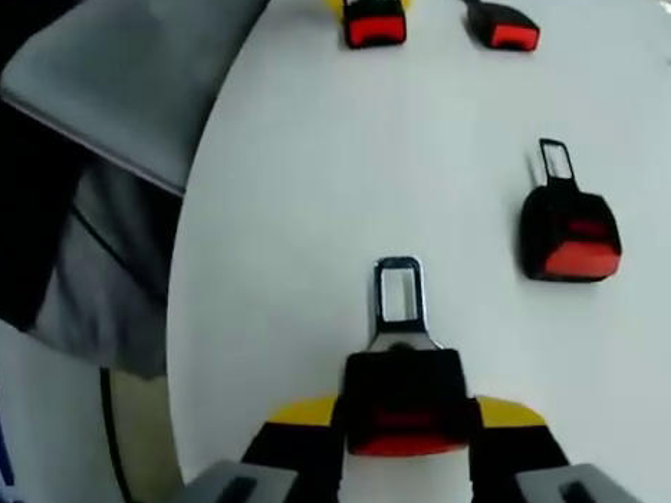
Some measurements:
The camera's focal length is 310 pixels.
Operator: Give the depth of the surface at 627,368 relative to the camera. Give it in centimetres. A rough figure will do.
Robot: Around 10 cm.
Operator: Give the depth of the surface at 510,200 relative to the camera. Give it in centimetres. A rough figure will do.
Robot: Around 15 cm.
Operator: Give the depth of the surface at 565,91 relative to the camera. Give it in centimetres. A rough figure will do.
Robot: Around 17 cm.
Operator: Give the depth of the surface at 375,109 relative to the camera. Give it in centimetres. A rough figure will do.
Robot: Around 19 cm.
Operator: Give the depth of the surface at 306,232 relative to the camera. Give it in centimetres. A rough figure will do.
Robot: Around 16 cm.
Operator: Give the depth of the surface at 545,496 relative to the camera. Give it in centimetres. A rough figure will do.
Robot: Around 4 cm.
